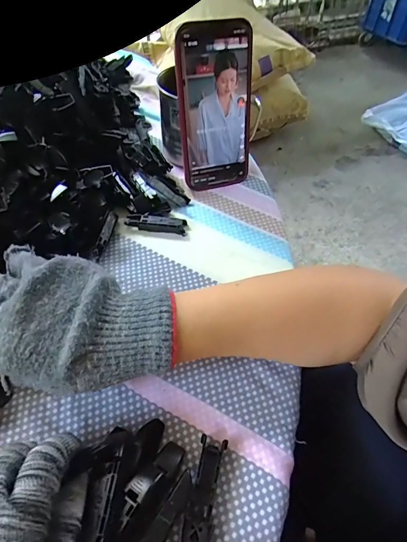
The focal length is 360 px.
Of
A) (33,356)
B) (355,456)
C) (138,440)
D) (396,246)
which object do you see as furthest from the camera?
(396,246)

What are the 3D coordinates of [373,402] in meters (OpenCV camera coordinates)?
(0.123, 0.095, 0.257)

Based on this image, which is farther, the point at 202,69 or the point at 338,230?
the point at 338,230

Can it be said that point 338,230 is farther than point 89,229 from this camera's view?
Yes

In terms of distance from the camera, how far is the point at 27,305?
8.70 inches

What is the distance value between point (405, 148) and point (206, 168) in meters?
1.855

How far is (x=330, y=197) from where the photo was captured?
166.6 centimetres

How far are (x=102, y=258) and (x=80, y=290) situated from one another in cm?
11.3

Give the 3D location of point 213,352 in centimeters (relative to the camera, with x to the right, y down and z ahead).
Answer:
(0.7, 5.9, 25.5)

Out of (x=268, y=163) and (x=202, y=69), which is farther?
(x=268, y=163)

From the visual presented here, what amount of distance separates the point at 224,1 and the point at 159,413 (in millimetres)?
1821

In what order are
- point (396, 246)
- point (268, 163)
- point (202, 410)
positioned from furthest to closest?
point (268, 163) → point (396, 246) → point (202, 410)

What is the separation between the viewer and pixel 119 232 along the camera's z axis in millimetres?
373

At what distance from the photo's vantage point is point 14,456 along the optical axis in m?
0.200

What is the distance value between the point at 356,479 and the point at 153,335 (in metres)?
0.248

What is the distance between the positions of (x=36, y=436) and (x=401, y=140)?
2.115 meters

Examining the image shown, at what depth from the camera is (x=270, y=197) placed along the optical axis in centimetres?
41.4

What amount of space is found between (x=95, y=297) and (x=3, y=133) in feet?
0.663

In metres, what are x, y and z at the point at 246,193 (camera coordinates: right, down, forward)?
(0.050, -0.090, 0.414)

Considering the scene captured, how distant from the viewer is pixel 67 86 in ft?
1.335

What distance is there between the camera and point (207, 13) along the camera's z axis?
5.289ft

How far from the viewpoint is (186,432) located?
25.7 cm

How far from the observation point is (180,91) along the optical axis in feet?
1.158
